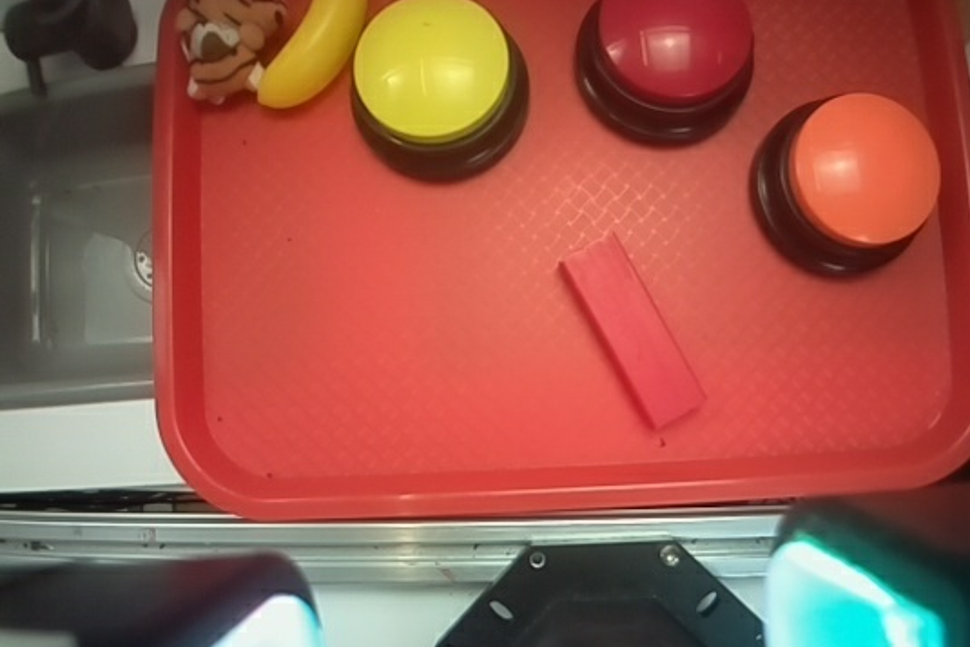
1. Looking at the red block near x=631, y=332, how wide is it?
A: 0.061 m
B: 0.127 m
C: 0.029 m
C
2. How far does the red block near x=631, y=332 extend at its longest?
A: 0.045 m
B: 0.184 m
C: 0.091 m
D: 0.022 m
C
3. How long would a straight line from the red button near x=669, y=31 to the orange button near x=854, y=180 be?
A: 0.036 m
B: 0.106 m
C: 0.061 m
B
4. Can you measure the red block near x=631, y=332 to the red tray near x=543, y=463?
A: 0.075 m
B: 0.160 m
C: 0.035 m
A
